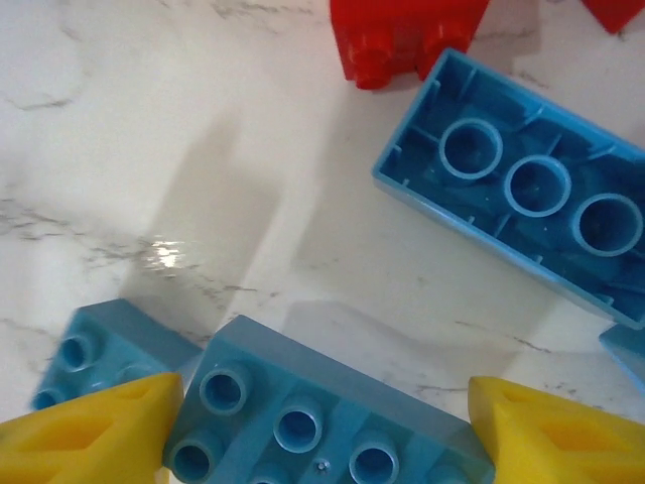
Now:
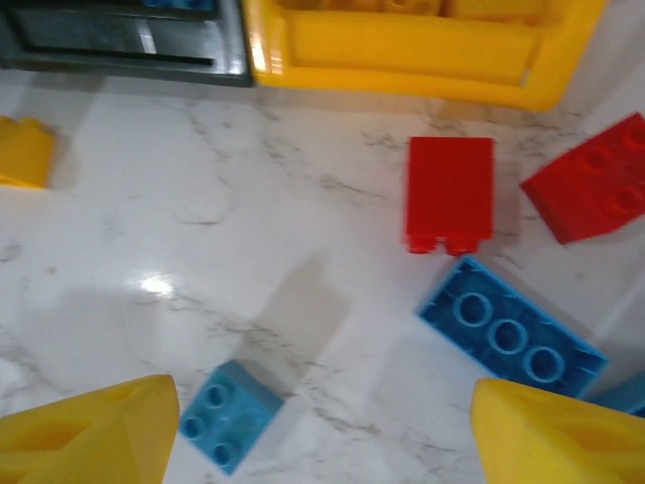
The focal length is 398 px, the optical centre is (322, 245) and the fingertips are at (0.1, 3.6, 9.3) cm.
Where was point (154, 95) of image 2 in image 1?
out of view
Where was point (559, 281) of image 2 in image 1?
[615, 100]
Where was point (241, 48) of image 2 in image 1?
out of view
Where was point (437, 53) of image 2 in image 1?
out of view
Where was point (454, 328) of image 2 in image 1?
[444, 193]
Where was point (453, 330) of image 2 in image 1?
[442, 195]
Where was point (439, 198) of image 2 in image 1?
out of view
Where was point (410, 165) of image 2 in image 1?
out of view
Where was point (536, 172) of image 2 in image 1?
out of view
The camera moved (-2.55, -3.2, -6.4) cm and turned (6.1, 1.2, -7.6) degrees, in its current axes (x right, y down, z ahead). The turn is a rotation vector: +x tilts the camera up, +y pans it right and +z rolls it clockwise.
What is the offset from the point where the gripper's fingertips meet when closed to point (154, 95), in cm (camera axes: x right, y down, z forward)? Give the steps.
In image 1: out of view, so can't triangulate
Estimated depth ~ 20.3 cm
Right of the camera = (x - centre x) * depth / focal length = (154 - 322) * 20.3 / 398 = -8.6 cm
Down from the camera = (y - centre y) * depth / focal length = (95 - 245) * 20.3 / 398 = -7.7 cm
From the fingertips = (right, down, depth) - fingertips = (-8.6, -7.7, 20.3) - (0.1, 3.6, 9.3) = (-8.7, -11.3, 11.0) cm
Between the fingers? no
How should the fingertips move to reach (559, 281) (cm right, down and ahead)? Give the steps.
In image 1: (615, 100)
Lens distortion: small
Corrected for the turn = (615, 100) rotated by (-6.1, -1.2, 7.6) degrees = (608, 185)
Parallax in y = 185 - 281 = -96 px
Pixels from centre = 185 - 245 = -60 px
Depth = (focal length * move down - pixels from centre * move ahead) / parallax = (398 * (-3.2) - (-60) * (-6.4)) / (-96) = (-1273.6 - 384) / (-96) = -1657.6 / (-96) = 17.3 cm
Right of the camera ~ 10.5 cm
Down from the camera ~ 1.6 cm
From the fingertips = (right, down, depth) - fingertips = (10.5, 1.6, 17.3) - (0.1, 3.6, 9.3) = (10.4, -2.0, 8.0) cm
Between the fingers? no
